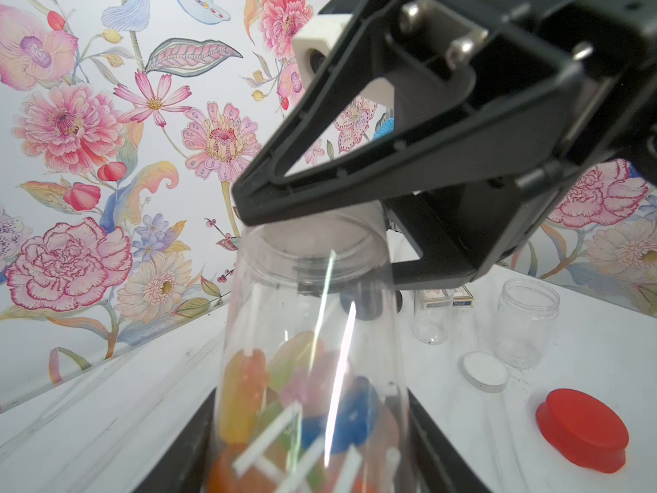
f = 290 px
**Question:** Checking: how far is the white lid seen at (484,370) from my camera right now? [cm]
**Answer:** About 40.7 cm.

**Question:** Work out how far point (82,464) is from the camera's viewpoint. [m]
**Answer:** Approximately 0.320 m.

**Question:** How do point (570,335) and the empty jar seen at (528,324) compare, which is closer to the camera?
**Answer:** The nearer one is the empty jar seen at (528,324).

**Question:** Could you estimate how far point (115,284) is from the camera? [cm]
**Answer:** I'd say 45.8 cm.

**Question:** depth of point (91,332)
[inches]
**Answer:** It's 17.9 in away.

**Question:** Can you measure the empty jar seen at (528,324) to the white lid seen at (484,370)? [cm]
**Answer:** Somewhere around 8.1 cm.

